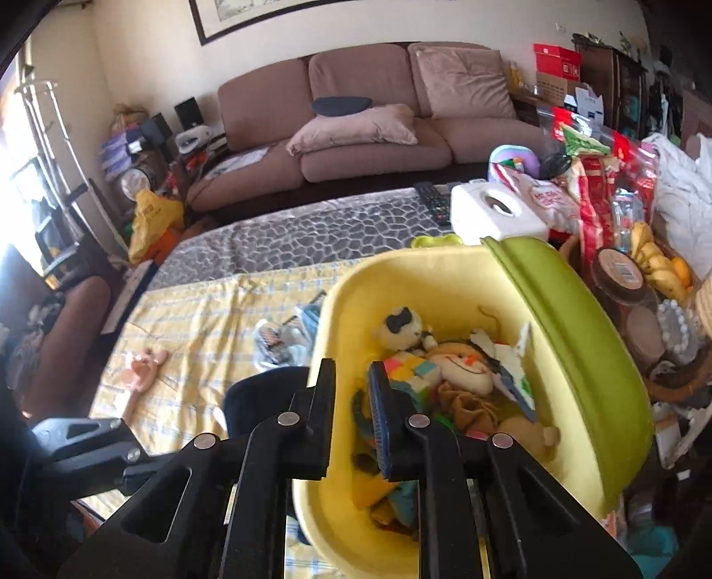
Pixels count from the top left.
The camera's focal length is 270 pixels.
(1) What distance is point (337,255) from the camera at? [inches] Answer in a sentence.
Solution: Point (337,255) lies at roughly 19.8 inches from the camera.
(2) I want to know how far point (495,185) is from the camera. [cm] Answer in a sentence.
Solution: The camera is separated from point (495,185) by 41.1 centimeters.
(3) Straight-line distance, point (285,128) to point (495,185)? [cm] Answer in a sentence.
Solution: The real-world distance between point (285,128) and point (495,185) is approximately 135.9 centimeters.
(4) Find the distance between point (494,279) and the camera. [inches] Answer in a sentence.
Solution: In camera coordinates, point (494,279) has a depth of 9.5 inches.
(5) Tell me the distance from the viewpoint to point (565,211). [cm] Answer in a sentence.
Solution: Looking through the camera, point (565,211) is about 37.3 centimeters away.
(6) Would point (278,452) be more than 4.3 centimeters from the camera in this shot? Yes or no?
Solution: Yes.
